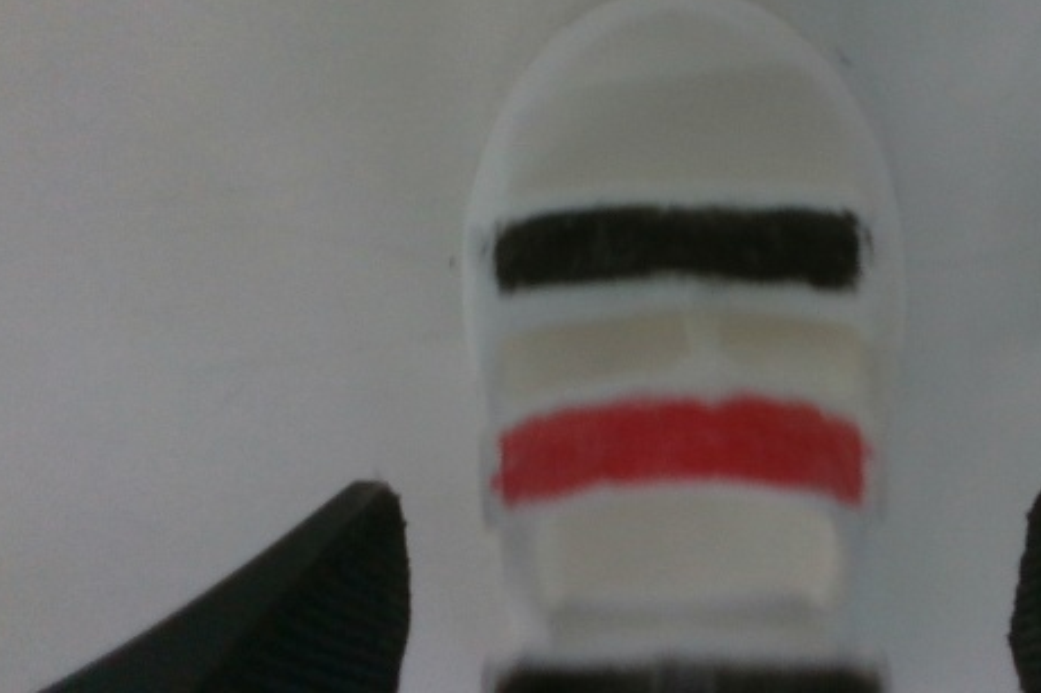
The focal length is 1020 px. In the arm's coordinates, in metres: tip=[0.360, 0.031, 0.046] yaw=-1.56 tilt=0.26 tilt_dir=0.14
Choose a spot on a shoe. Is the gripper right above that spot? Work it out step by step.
Shoe: at (680, 378)
Where the gripper would land: (705, 567)
Error right in the image ~ -0.003 m
Error up in the image ~ 0.024 m
Image right, in the arm's axes = (cos(yaw), sin(yaw)) = (cos(-1.56), sin(-1.56)) = (0.011, -1.000)
Image up, in the arm's axes = (-sin(yaw), cos(yaw)) = (1.000, 0.011)
Move = error right * image right + error up * image up = -0.003 * (0.011, -1.000) + 0.024 * (1.000, 0.011) = (0.024, 0.003) m
Target = tip + move = (0.360, 0.031) + (0.024, 0.003) = (0.384, 0.034) m
Length of the move = sqrt(0.024**2 + 0.003**2) = 0.024 m
Lined up (within 0.02 m)? 0.024 >= 0.02, so no
